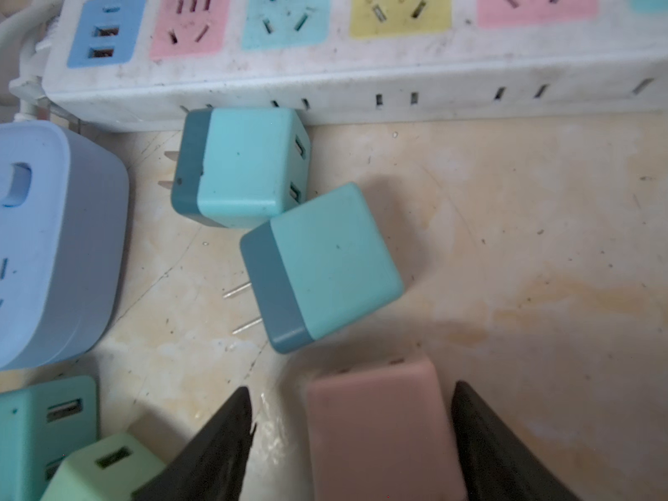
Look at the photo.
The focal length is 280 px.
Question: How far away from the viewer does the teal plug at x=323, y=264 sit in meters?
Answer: roughly 0.088 m

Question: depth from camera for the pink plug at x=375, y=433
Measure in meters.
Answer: roughly 0.074 m

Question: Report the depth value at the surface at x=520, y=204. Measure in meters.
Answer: roughly 0.101 m

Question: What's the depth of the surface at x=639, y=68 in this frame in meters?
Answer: roughly 0.075 m

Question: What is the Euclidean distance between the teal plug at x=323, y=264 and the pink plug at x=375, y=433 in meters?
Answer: roughly 0.046 m

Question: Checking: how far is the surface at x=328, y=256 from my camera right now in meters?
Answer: roughly 0.088 m

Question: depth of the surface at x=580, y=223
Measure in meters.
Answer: roughly 0.095 m

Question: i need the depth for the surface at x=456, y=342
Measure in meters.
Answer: roughly 0.099 m

